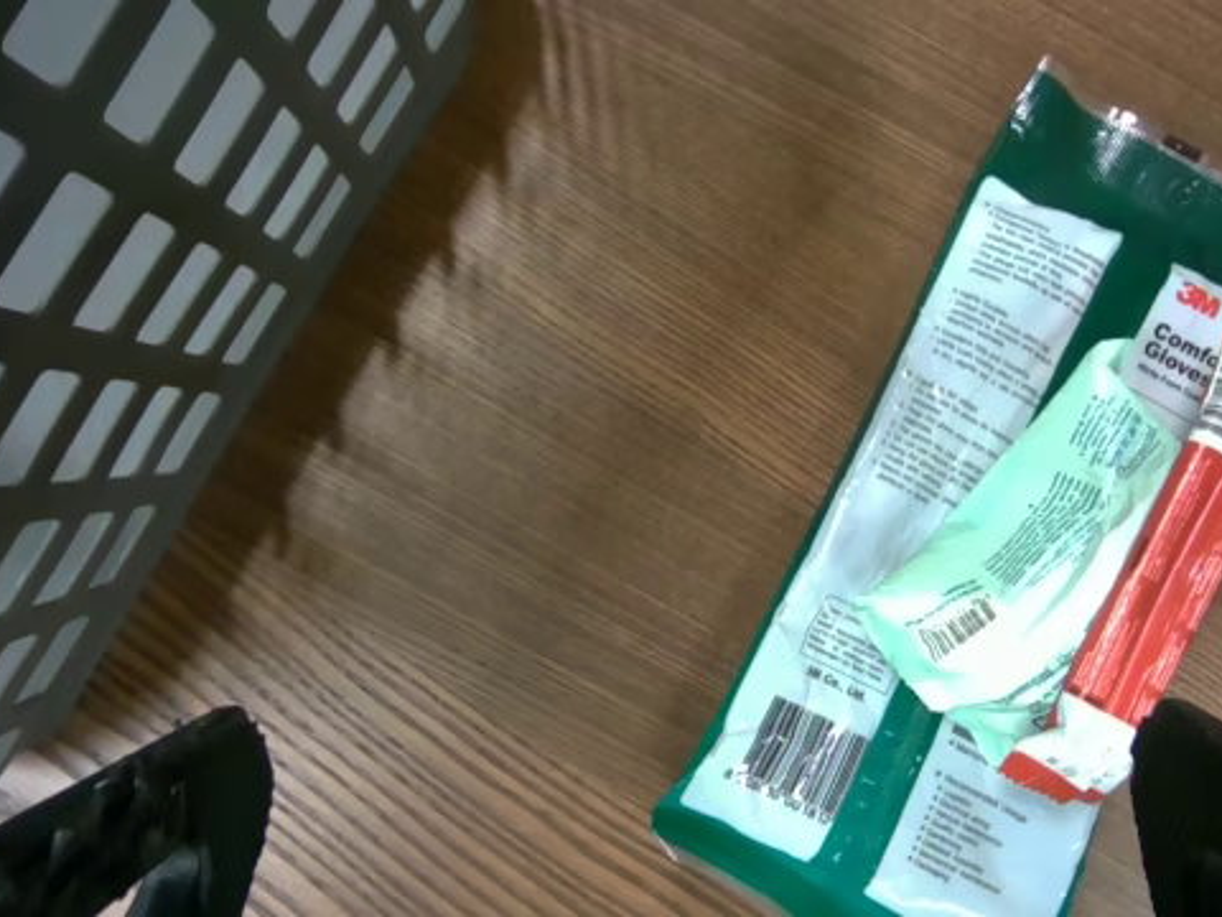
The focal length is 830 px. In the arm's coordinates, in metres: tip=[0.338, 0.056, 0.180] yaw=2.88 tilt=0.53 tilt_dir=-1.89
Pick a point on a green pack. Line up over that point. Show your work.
Green pack: pixel (838, 803)
Where the gripper would land: (681, 599)
Error right in the image ~ 0.052 m
Error up in the image ~ -0.065 m
Image right, in the arm's axes = (cos(yaw), sin(yaw)) = (cos(2.88), sin(2.88)) = (-0.966, 0.259)
Image up, in the arm's axes = (-sin(yaw), cos(yaw)) = (-0.259, -0.966)
Move = error right * image right + error up * image up = 0.052 * (-0.966, 0.259) + (-0.065) * (-0.259, -0.966) = (-0.033, 0.076) m
Goal = tip + move = (0.338, 0.056) + (-0.033, 0.076) = (0.305, 0.132) m
Distance to move = sqrt((-0.033)**2 + 0.076**2) = 0.083 m
Lined up before moving (within 0.02 m)? 0.083 >= 0.02, so no
